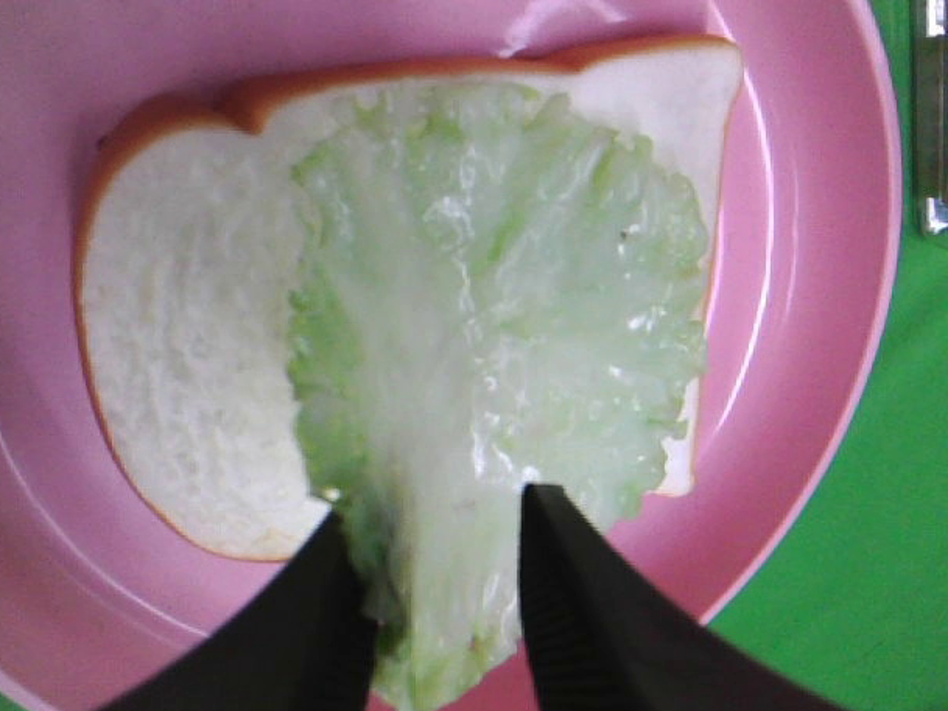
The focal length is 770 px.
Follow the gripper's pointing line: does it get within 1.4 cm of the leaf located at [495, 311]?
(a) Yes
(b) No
b
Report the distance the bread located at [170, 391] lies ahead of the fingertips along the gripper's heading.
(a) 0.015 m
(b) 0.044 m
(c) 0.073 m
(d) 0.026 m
d
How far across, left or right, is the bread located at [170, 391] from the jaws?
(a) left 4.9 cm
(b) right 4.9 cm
a
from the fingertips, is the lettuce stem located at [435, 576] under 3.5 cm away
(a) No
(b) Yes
b
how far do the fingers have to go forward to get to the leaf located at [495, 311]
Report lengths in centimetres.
0.9 cm
